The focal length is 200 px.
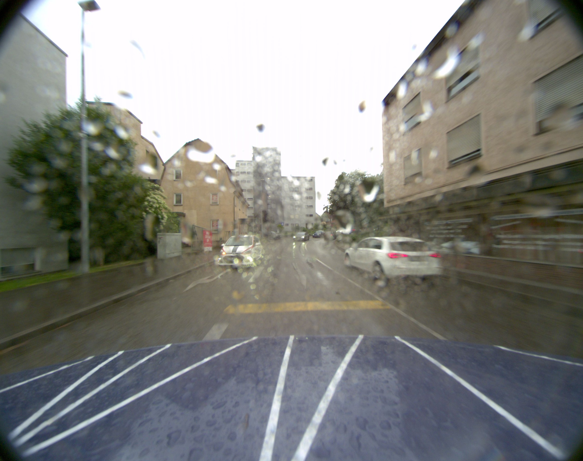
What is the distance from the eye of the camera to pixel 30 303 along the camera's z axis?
493 cm

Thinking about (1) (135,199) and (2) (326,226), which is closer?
(1) (135,199)

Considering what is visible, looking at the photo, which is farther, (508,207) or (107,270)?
(107,270)

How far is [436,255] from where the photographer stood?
503 cm

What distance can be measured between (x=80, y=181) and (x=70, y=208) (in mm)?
2126

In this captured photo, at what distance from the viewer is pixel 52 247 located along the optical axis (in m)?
9.98

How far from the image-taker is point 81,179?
840cm

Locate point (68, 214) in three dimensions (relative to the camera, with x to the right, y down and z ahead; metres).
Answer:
(-9.24, -0.75, 8.42)

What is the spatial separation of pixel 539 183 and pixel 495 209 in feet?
3.84

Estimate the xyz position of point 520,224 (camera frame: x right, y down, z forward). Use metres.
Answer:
(7.33, -0.25, 6.58)

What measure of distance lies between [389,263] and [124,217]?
38.4ft

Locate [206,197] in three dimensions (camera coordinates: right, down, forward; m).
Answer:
(-9.67, -3.95, 22.89)

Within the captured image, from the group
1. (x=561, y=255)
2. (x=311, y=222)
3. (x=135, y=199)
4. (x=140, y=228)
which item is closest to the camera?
(x=561, y=255)

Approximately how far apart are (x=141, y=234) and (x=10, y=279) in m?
4.97

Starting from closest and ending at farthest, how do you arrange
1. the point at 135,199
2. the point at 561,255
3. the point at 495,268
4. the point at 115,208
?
the point at 561,255, the point at 495,268, the point at 115,208, the point at 135,199

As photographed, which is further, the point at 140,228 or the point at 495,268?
the point at 140,228

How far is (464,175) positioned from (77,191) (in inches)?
601

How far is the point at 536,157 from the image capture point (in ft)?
18.2

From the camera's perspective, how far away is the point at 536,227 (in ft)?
19.4

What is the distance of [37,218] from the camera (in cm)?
940

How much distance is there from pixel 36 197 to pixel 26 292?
16.2 feet

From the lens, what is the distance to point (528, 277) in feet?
19.3

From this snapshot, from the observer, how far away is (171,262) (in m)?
11.3
